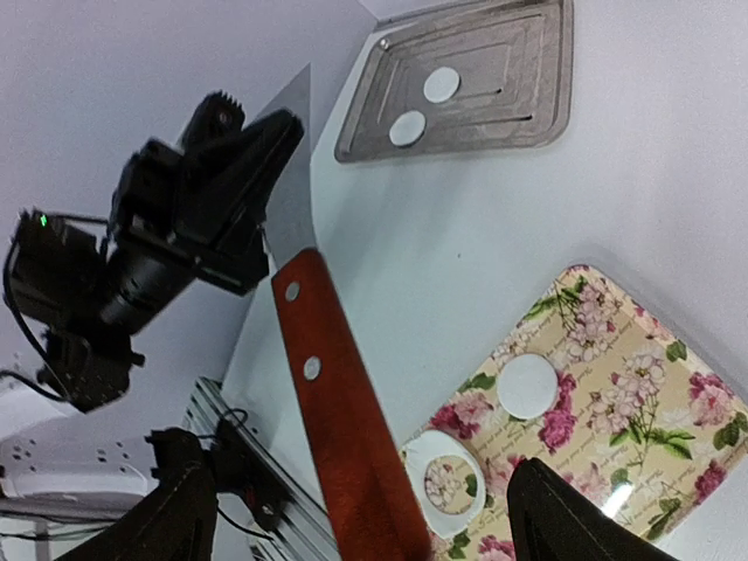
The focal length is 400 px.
### move needed by the fingertips to reach the metal blade, gripper frame
Round it.
4 cm left, then 3 cm up, then 11 cm forward

